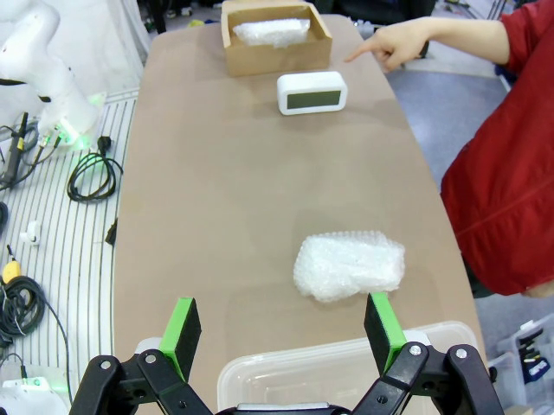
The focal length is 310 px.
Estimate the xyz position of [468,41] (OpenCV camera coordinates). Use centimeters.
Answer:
(36.2, -32.5, 45.7)

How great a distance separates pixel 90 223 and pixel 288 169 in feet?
1.620

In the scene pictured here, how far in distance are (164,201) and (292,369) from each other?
1.163ft

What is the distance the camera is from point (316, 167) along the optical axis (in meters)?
0.570

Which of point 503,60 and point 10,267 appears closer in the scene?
point 503,60

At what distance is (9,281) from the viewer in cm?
56.0

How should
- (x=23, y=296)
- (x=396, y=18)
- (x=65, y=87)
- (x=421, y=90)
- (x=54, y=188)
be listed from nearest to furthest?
(x=23, y=296)
(x=65, y=87)
(x=54, y=188)
(x=396, y=18)
(x=421, y=90)

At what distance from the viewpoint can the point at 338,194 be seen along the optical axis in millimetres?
545

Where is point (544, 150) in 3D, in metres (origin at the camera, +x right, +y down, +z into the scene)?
(0.448, -0.106, 0.387)

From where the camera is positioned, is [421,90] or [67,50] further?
[421,90]

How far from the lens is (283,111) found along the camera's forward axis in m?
0.616

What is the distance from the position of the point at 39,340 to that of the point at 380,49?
3.128ft

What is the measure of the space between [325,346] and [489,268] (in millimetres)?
487

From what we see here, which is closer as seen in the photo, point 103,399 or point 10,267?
point 103,399

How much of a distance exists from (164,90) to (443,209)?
660 millimetres

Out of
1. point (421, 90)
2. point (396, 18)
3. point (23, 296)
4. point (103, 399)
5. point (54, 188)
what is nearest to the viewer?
point (103, 399)

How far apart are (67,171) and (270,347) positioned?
28.68 inches

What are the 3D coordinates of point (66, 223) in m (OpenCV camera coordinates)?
(-0.532, 0.026, 0.670)

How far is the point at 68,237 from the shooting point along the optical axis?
0.653 metres

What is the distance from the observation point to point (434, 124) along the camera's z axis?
6.014 ft

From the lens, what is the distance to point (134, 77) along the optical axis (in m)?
1.810

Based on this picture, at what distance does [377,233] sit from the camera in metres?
0.431

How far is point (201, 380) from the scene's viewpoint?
40.7cm
